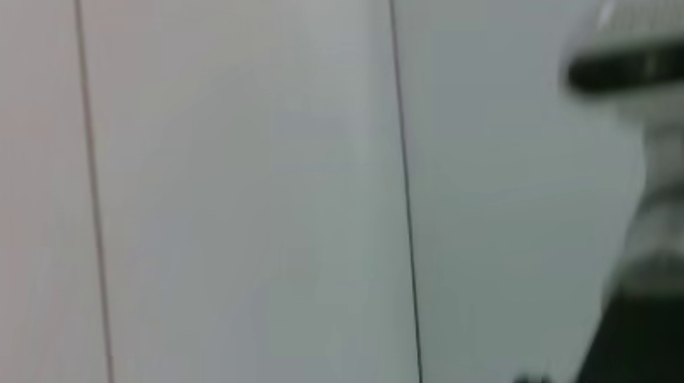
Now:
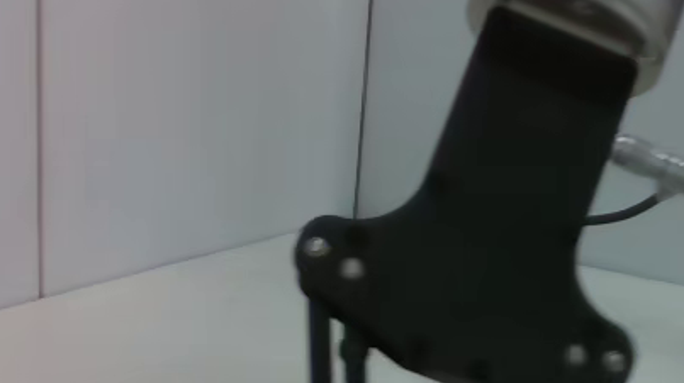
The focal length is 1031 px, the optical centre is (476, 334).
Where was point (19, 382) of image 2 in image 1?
out of view
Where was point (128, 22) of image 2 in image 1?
out of view
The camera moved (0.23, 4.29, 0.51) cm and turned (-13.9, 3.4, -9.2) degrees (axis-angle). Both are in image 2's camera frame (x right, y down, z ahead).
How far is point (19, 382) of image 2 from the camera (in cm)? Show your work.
In image 1: out of view, so can't triangulate
Estimated depth ~ 50.5 cm
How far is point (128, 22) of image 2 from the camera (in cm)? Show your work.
In image 1: out of view, so can't triangulate
Estimated depth ~ 64.2 cm
